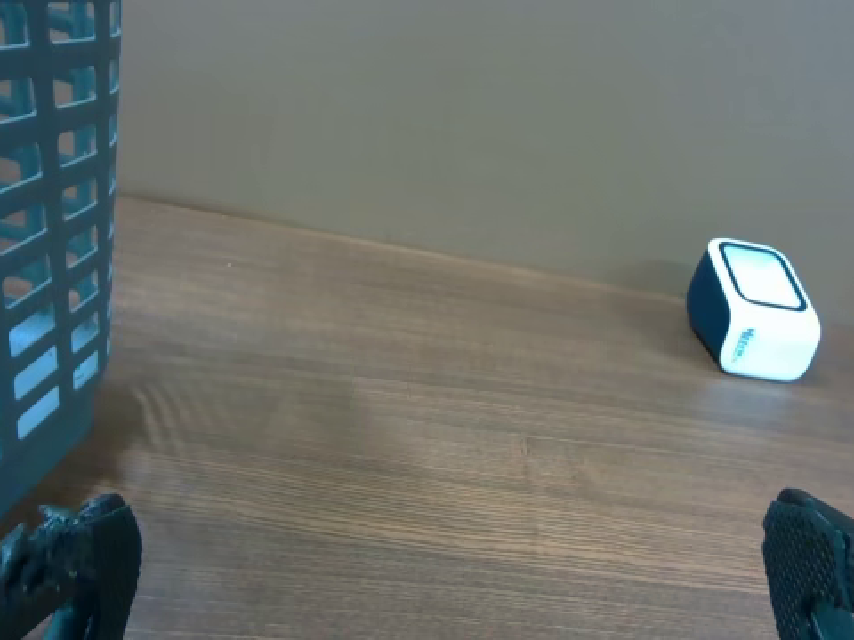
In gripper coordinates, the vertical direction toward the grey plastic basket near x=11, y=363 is down.
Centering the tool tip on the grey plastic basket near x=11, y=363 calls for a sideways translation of 0.178 metres to the left.
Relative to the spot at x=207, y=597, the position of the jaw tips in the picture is higher.
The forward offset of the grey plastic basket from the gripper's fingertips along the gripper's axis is 0.123 metres.
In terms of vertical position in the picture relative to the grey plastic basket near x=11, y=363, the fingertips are further down.
